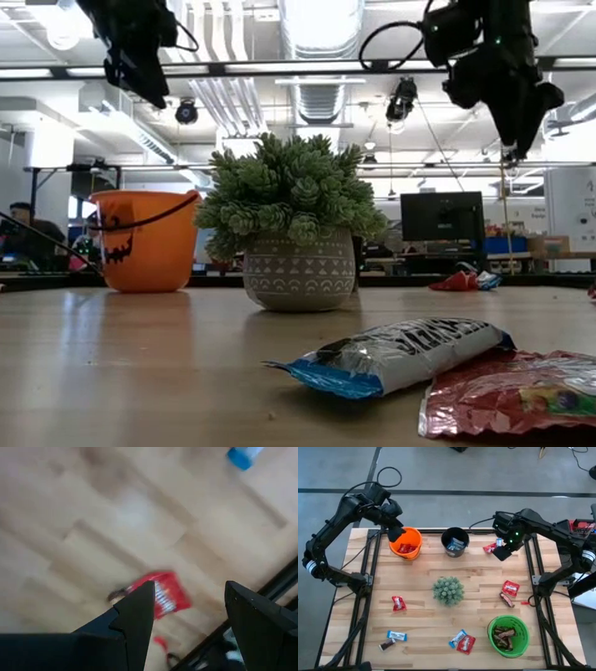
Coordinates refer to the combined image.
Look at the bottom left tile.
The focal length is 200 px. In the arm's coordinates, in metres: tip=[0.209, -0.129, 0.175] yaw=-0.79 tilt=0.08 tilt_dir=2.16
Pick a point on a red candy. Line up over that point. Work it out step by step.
Red candy: at (164, 596)
Going straight down, the gripper lands at: (194, 526)
Error right in the picture: about -0.041 m
Error up in the picture: about -0.108 m
Picture right, in the arm's axes = (cos(yaw), sin(yaw)) = (cos(-0.79), sin(-0.79)) = (0.704, -0.710)
Picture up, in the arm's axes = (-sin(yaw), cos(yaw)) = (0.710, 0.704)
Move = error right * picture right + error up * picture up = -0.041 * (0.704, -0.710) + (-0.108) * (0.710, 0.704) = (-0.106, -0.047) m
Target = tip + move = (0.209, -0.129) + (-0.106, -0.047) = (0.103, -0.176) m
Length of the move = sqrt((-0.106)^2 + (-0.047)^2) = 0.116 m
Lined up already (within 0.02 m)? 0.116 >= 0.02, so no
